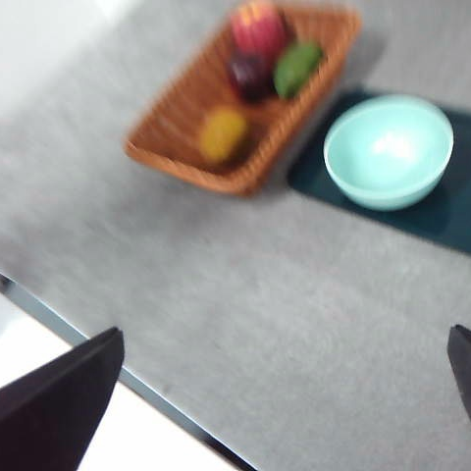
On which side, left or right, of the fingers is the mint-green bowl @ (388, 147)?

Right!

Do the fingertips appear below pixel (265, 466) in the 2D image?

No.

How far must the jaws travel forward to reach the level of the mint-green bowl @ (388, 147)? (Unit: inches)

Something like 14.5 inches.

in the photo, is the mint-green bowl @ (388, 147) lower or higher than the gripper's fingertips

The mint-green bowl @ (388, 147) is higher in the photo.

